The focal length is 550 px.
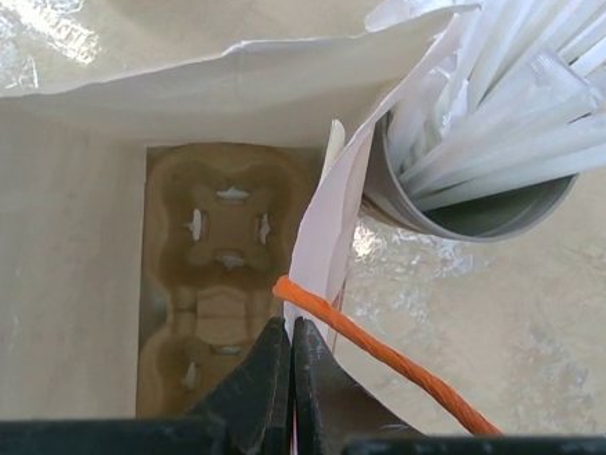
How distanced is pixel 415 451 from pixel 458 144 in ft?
0.633

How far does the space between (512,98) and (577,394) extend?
14.69 inches

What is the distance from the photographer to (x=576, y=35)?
0.210 meters

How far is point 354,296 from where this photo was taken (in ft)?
1.335

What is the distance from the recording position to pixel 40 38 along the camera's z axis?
0.355 meters

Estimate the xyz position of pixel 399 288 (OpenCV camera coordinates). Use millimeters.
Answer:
(73, 47, 413)

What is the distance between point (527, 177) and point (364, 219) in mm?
156

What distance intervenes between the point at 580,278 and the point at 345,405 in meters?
0.418

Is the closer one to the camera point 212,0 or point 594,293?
point 212,0

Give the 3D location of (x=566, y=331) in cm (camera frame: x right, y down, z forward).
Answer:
(21.7, 8.5, 44.2)

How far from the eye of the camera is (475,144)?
205mm

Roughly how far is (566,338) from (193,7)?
382mm

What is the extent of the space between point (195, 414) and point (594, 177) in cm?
43.7

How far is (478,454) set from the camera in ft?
0.105

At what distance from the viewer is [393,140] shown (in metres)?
0.242

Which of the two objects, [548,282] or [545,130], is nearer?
[545,130]

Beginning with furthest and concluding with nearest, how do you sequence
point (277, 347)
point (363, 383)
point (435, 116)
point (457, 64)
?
point (363, 383)
point (435, 116)
point (457, 64)
point (277, 347)

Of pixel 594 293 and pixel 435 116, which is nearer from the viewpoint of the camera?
pixel 435 116

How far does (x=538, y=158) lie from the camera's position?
0.233 meters

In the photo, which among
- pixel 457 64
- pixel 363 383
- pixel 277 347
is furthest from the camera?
pixel 363 383

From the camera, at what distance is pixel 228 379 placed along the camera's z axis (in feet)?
0.317

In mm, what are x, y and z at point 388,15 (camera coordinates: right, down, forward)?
(27, -67, 176)

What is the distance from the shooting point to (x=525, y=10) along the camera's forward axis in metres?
0.191
